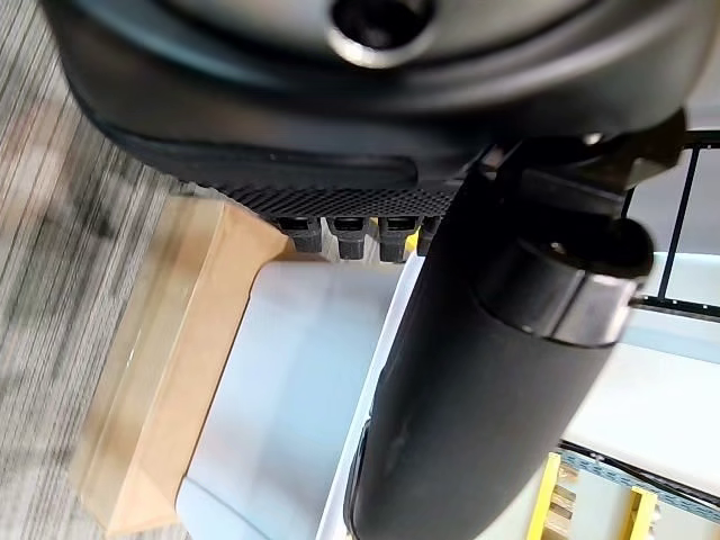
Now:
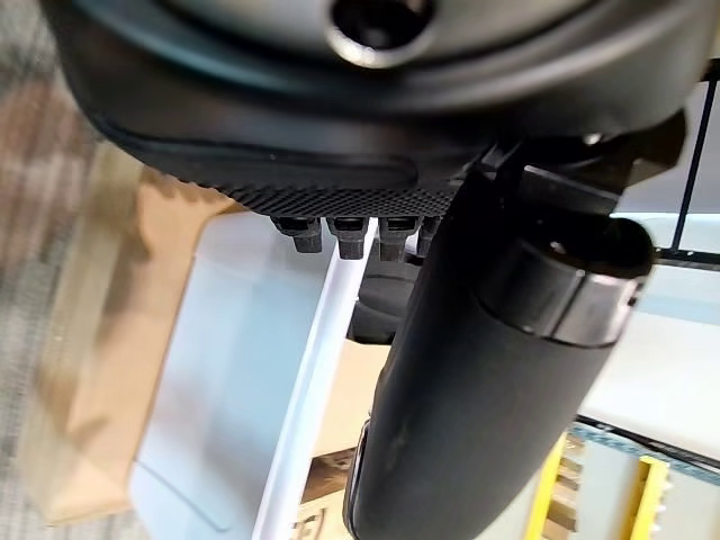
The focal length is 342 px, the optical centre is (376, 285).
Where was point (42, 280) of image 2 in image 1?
[110, 312]
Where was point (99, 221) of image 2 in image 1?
[173, 264]
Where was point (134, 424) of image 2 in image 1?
[186, 443]
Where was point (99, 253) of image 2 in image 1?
[174, 293]
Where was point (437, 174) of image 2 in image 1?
on the gripper
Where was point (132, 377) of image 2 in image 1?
[189, 401]
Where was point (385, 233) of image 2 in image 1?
on the gripper
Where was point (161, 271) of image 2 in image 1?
[220, 308]
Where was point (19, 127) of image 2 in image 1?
[104, 181]
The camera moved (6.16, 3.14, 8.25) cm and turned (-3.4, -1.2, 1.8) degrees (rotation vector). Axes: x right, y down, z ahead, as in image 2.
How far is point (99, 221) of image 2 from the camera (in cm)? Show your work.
In image 1: (173, 264)
Lens distortion: small
Without the rotation = (173, 264) rotated by (3.4, 1.2, -1.8) degrees = (181, 250)
Shift in x = 181 - 99 = 82 px
Pixels from centre = 181 - 376 = -195 px
Depth = (focal length * move right - pixels from centre * move ahead) / shift = (342 * 6.16 - (-195) * 8.25) / 82 = (2106.72 - (-1608.75)) / 82 = 3715.47 / 82 = 45.3 cm
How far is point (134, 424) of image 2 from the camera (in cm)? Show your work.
In image 1: (186, 443)
Lens distortion: small
Without the rotation = (186, 443) rotated by (3.4, 1.2, -1.8) degrees = (204, 423)
Shift in x = 204 - 134 = 70 px
Pixels from centre = 204 - 376 = -172 px
Depth = (focal length * move right - pixels from centre * move ahead) / shift = (342 * 6.16 - (-172) * 8.25) / 70 = (2106.72 - (-1419)) / 70 = 3525.72 / 70 = 50.4 cm
